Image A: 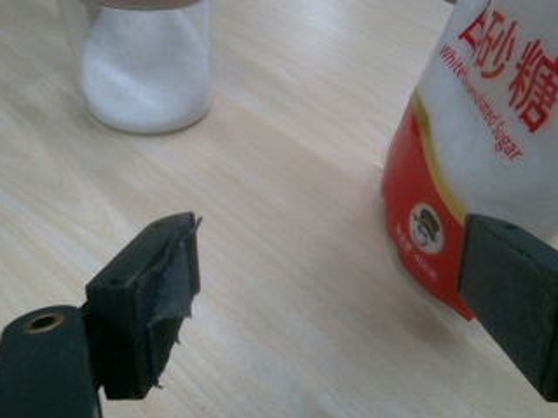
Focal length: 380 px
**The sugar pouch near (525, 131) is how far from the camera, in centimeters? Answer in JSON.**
{"estimate_cm": 11.7}

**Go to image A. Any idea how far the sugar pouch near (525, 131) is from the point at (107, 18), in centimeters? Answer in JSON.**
{"estimate_cm": 18.5}

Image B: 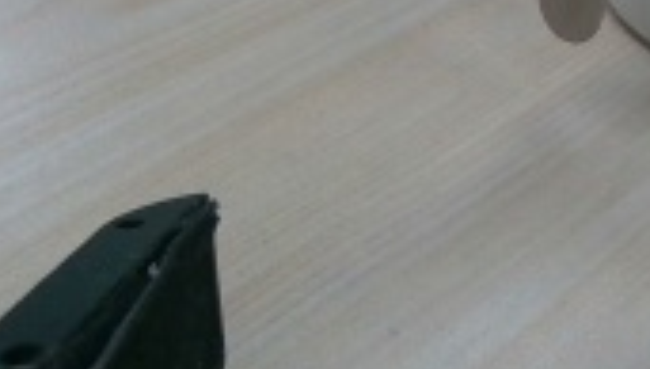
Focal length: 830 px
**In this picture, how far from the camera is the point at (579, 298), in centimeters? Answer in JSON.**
{"estimate_cm": 15.7}

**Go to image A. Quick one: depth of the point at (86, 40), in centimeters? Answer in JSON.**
{"estimate_cm": 19.5}

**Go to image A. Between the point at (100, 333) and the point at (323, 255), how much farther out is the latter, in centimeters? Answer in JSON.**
{"estimate_cm": 13.0}

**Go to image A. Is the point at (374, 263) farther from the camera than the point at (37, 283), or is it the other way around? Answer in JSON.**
{"estimate": "point at (374, 263)"}

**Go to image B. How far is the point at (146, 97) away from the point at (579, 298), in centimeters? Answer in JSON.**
{"estimate_cm": 11.0}

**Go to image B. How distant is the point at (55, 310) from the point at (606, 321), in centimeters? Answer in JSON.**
{"estimate_cm": 11.1}

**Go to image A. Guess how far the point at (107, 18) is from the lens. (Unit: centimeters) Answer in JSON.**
{"estimate_cm": 18.2}

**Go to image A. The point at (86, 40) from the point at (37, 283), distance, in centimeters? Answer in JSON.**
{"estimate_cm": 12.2}

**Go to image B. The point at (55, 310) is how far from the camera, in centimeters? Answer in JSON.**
{"estimate_cm": 7.5}

